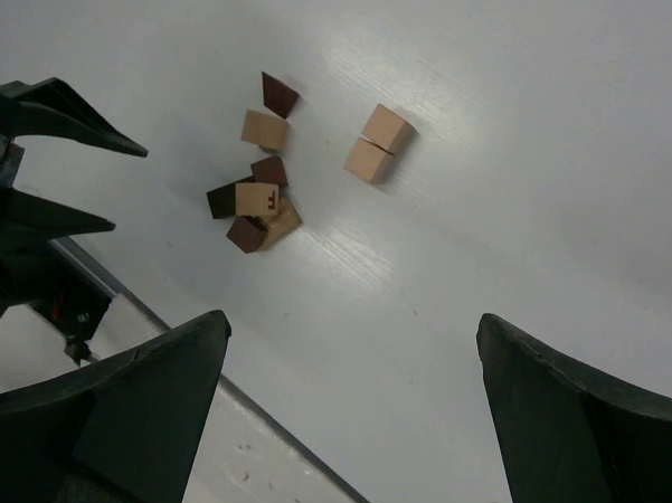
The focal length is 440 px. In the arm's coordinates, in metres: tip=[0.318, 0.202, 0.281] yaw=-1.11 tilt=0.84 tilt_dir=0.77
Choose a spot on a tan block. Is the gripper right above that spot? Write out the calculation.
Tan block: at (266, 131)
Spot straight below the gripper: (458, 261)
Error right in the image ≈ -0.176 m
Error up in the image ≈ 0.122 m
Image right, in the arm's axes = (cos(yaw), sin(yaw)) = (cos(-1.11), sin(-1.11)) = (0.445, -0.896)
Image up, in the arm's axes = (-sin(yaw), cos(yaw)) = (0.896, 0.445)
Move = error right · image right + error up · image up = -0.176 · (0.445, -0.896) + 0.122 · (0.896, 0.445) = (0.031, 0.212) m
New position = tip + move = (0.318, 0.202) + (0.031, 0.212) = (0.349, 0.414) m
Distance to move = √(0.031² + 0.212²) = 0.214 m
Lined up (within 0.02 m)? 0.214 ≥ 0.02, so no
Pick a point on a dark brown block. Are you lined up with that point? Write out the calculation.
Dark brown block: at (280, 97)
Spot straight below the gripper: (458, 261)
Error right in the image ≈ -0.168 m
Error up in the image ≈ 0.155 m
Image right, in the arm's axes = (cos(yaw), sin(yaw)) = (cos(-1.11), sin(-1.11)) = (0.445, -0.896)
Image up, in the arm's axes = (-sin(yaw), cos(yaw)) = (0.896, 0.445)
Move = error right · image right + error up · image up = -0.168 · (0.445, -0.896) + 0.155 · (0.896, 0.445) = (0.064, 0.220) m
New position = tip + move = (0.318, 0.202) + (0.064, 0.220) = (0.382, 0.422) m
Distance to move = √(0.064² + 0.220²) = 0.229 m
Lined up (within 0.02 m)? 0.229 ≥ 0.02, so no
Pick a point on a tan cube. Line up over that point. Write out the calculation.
Tan cube: at (386, 129)
Spot straight below the gripper: (458, 261)
Error right in the image ≈ -0.058 m
Error up in the image ≈ 0.115 m
Image right, in the arm's axes = (cos(yaw), sin(yaw)) = (cos(-1.11), sin(-1.11)) = (0.445, -0.896)
Image up, in the arm's axes = (-sin(yaw), cos(yaw)) = (0.896, 0.445)
Move = error right · image right + error up · image up = -0.058 · (0.445, -0.896) + 0.115 · (0.896, 0.445) = (0.077, 0.103) m
New position = tip + move = (0.318, 0.202) + (0.077, 0.103) = (0.395, 0.305) m
Distance to move = √(0.077² + 0.103²) = 0.129 m
Lined up already (within 0.02 m)? 0.129 ≥ 0.02, so no
